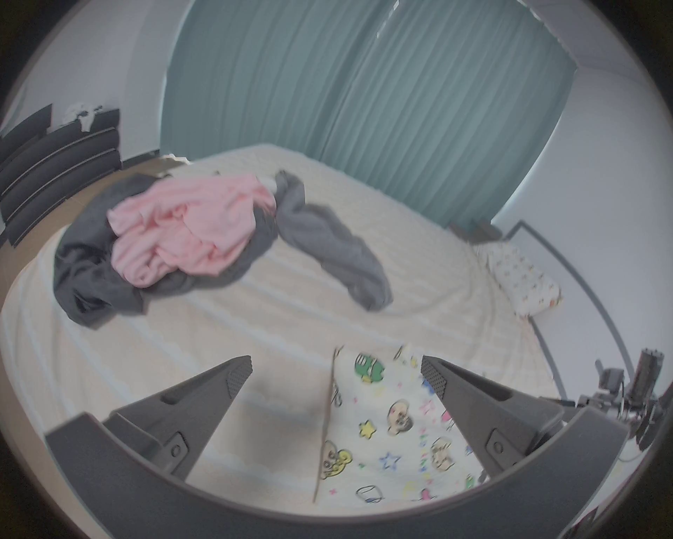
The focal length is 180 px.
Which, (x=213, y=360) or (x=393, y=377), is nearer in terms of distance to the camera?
(x=213, y=360)

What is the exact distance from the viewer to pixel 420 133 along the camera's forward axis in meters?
1.065

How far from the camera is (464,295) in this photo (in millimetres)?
568

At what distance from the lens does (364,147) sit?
3.902 ft

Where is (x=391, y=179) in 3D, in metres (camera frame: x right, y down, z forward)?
(0.446, -0.715, 1.322)

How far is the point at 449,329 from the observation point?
403 millimetres

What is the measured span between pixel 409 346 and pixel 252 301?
0.291m

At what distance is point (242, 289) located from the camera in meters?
0.268

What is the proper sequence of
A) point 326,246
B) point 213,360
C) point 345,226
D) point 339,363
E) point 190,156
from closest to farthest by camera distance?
point 213,360 < point 339,363 < point 326,246 < point 345,226 < point 190,156

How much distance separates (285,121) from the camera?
1.089 metres

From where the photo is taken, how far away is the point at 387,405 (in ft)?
0.645

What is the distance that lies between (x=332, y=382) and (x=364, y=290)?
162mm

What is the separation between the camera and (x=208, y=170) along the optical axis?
0.482m

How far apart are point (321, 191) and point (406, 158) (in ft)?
3.127

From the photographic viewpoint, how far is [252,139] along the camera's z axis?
1.180 metres

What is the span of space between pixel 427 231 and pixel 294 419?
3.367ft

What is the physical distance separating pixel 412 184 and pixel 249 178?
1.387m

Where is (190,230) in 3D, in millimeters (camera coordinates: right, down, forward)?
(-189, -51, 197)

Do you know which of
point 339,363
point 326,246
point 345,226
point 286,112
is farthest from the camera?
point 286,112

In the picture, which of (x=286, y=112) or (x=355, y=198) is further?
(x=286, y=112)

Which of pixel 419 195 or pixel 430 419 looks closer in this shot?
pixel 430 419

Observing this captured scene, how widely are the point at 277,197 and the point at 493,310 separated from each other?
89.9cm

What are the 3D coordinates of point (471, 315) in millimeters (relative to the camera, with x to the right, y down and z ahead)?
(440, 149, 493)
